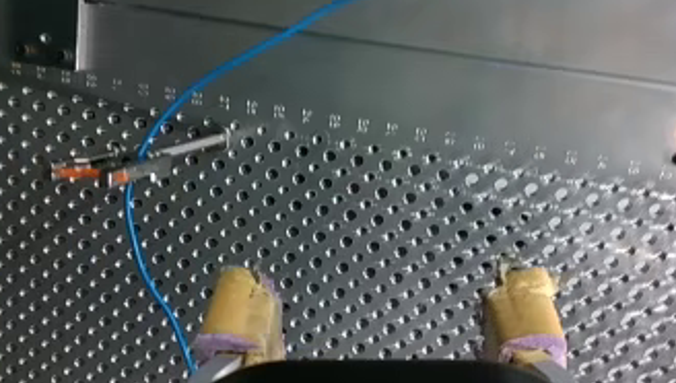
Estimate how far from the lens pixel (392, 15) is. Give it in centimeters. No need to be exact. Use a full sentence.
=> In camera coordinates, pixel (392, 15) has a depth of 41 cm.
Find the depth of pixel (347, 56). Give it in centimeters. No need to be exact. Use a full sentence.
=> Pixel (347, 56) is at a depth of 42 cm.
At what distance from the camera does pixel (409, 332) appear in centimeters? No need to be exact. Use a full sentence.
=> Pixel (409, 332) has a depth from the camera of 45 cm.
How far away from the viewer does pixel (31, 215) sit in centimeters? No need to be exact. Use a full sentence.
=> Seen from the camera, pixel (31, 215) lies at a depth of 49 cm.
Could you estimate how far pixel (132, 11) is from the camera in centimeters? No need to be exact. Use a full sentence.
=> The depth of pixel (132, 11) is 44 cm.
